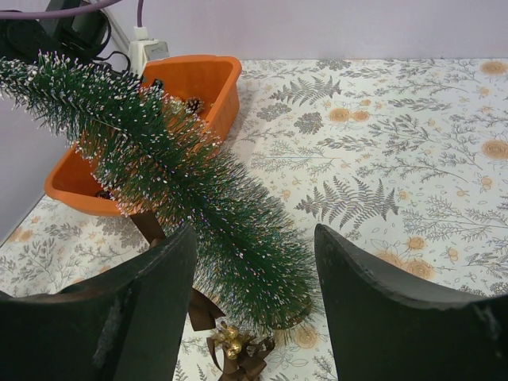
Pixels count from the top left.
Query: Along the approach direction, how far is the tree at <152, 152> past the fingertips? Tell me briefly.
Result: Approximately 0.079 meters.
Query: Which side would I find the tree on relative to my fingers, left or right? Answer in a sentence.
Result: The answer is left.
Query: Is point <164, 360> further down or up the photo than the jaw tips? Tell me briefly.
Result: Point <164, 360> is further down in the photo.
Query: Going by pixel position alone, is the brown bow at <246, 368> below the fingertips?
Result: Yes.
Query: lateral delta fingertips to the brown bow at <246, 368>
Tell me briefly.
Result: Around 0.009 meters left.
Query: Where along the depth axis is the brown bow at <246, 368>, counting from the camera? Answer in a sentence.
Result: It's 0.321 meters away.
